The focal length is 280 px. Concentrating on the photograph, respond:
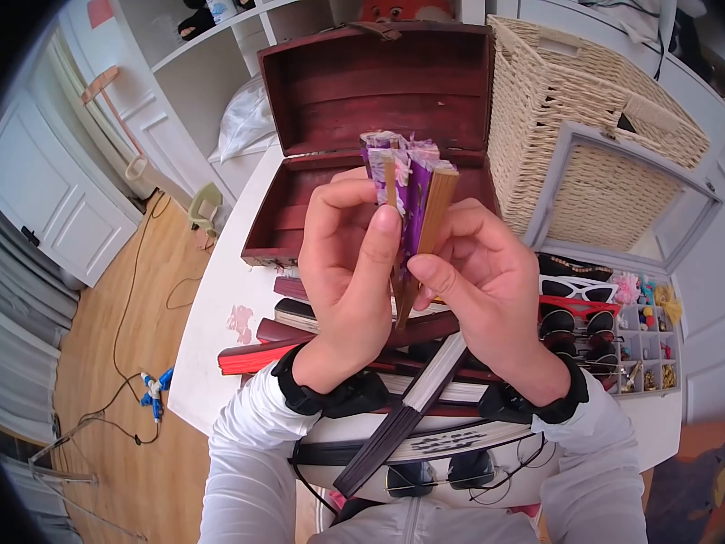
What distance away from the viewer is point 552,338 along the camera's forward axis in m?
0.274

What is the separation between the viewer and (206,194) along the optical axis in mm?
1299

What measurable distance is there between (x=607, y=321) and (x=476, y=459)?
0.254 m

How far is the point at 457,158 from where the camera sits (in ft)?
1.382

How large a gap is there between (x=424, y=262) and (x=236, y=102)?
0.767 meters

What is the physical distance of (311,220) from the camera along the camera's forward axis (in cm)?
14.4

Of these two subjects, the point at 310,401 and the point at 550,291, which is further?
the point at 550,291

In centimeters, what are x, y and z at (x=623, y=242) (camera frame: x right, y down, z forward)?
(45.4, -5.9, 32.4)

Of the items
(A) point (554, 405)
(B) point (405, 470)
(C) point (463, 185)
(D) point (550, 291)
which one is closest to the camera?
(A) point (554, 405)

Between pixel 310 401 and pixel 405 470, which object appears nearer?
pixel 310 401

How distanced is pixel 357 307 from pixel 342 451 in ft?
0.797

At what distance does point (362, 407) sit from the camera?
23.6 centimetres

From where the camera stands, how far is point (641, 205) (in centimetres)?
23.7

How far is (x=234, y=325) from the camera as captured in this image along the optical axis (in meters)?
0.409

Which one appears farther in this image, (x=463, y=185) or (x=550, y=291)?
(x=463, y=185)

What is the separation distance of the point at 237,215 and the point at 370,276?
1.567 feet

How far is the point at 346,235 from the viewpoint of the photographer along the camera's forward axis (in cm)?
16.8

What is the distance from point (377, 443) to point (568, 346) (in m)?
0.255

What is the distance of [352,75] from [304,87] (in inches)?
4.01

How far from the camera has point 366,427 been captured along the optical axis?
1.036 ft

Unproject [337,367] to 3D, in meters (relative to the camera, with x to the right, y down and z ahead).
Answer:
(-0.018, 0.065, 0.182)

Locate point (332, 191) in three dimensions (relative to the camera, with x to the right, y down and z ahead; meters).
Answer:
(-0.016, -0.041, 0.139)

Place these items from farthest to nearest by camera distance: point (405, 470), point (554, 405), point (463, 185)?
point (463, 185)
point (405, 470)
point (554, 405)
